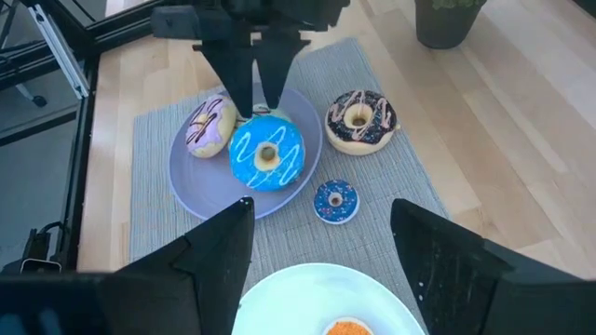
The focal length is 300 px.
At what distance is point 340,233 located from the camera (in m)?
0.32

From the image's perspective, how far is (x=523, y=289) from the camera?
52mm

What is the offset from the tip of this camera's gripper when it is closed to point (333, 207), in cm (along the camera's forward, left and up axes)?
(20.8, -2.8, -2.4)

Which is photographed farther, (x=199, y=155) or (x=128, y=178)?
(x=128, y=178)

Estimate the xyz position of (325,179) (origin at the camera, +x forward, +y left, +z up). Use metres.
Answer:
(0.353, -0.033, -0.013)

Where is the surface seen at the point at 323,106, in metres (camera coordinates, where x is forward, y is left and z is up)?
(0.401, -0.035, 0.082)

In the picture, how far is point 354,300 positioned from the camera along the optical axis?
0.28 metres

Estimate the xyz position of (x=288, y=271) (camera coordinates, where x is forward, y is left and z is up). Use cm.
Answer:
(28.9, 0.9, -9.9)

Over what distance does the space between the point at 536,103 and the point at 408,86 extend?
143mm

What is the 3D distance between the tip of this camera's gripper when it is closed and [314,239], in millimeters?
222

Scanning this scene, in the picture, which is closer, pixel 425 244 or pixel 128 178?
pixel 425 244

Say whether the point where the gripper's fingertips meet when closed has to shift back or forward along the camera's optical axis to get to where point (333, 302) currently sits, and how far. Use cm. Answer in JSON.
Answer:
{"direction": "forward", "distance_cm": 17.3}

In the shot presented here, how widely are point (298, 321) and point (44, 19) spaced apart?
60.5 cm

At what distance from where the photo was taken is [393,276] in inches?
11.43

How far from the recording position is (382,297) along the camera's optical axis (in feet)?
0.88

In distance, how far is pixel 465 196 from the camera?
1.019 ft

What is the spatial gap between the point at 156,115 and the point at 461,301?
0.48 m

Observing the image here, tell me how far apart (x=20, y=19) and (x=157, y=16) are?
3.49m

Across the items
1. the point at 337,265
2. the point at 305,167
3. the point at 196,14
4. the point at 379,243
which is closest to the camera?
the point at 196,14

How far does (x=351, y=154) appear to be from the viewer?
1.171 ft

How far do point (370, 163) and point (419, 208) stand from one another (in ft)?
0.86

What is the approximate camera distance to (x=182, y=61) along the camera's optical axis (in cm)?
50.8

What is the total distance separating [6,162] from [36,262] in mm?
2041

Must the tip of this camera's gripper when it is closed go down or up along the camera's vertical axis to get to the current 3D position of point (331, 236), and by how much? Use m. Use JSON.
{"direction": "down", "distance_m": 0.055}

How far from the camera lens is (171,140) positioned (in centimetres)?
43.3

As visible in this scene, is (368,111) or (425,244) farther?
(368,111)

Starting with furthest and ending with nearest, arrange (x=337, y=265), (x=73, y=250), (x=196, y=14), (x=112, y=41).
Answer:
(x=112, y=41) > (x=73, y=250) > (x=337, y=265) > (x=196, y=14)
